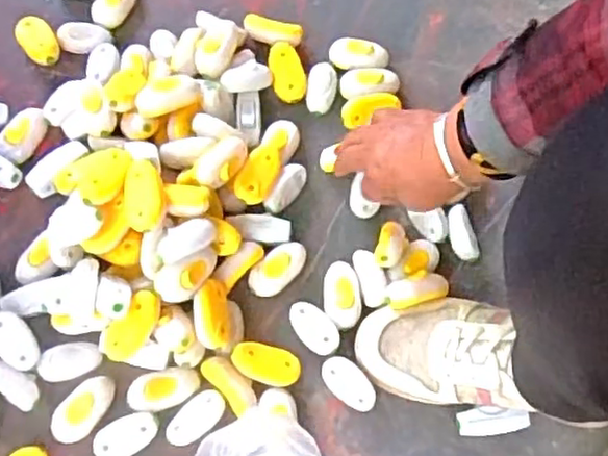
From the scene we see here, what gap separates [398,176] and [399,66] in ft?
0.758

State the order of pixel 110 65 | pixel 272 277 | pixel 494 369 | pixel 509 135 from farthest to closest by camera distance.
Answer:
1. pixel 110 65
2. pixel 272 277
3. pixel 494 369
4. pixel 509 135

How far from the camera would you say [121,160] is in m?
0.597

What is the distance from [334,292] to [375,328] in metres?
0.049

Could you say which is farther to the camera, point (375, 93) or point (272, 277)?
point (375, 93)

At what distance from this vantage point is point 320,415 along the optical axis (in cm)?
60.9

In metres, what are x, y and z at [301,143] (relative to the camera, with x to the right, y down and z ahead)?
(-0.002, -0.085, 0.692)

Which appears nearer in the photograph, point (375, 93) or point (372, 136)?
point (372, 136)

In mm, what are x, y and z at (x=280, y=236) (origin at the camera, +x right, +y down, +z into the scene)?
(-22, 8, 641)

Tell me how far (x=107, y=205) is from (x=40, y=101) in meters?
0.191

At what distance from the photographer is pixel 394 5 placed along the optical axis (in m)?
0.761

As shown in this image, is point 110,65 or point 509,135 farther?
point 110,65

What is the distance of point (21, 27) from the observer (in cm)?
70.3

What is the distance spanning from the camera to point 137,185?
22.78 inches

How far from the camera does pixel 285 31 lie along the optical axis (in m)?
0.709

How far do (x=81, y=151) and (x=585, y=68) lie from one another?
46.0 centimetres

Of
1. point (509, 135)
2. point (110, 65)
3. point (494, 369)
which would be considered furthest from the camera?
point (110, 65)

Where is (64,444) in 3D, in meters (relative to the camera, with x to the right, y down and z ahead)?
(-0.202, 0.182, 0.588)

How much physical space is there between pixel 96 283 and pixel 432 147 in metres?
0.299

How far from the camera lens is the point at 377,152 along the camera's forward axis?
0.557 m

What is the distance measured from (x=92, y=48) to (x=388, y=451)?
1.591 ft

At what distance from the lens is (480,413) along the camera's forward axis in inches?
23.49

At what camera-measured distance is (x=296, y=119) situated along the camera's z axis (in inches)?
27.64
